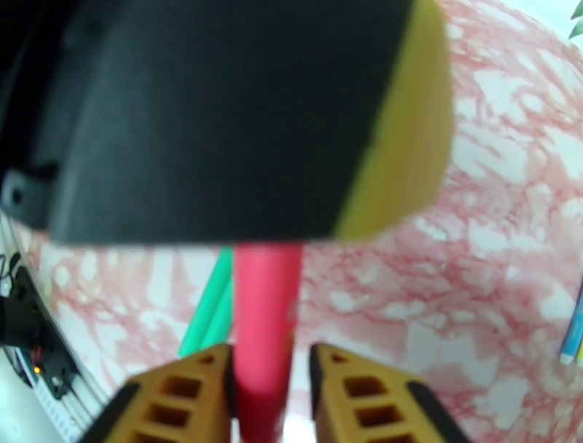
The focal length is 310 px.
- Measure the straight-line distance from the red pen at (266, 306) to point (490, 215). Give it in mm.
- I'd say 209 mm.
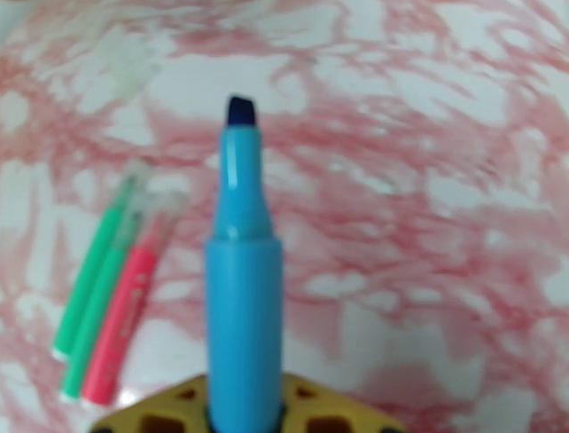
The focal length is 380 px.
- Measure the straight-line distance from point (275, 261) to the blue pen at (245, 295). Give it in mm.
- I'd say 8 mm.
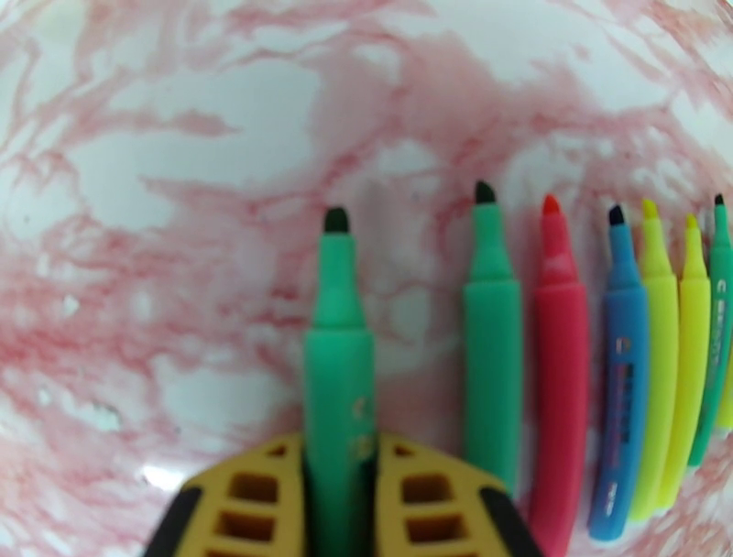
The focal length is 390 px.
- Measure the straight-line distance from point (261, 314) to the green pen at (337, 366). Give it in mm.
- I'd say 32 mm.
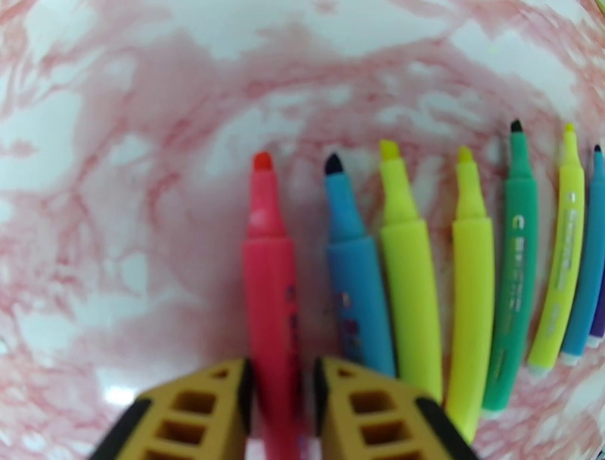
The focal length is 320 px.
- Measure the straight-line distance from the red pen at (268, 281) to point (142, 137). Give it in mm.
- I'd say 66 mm.
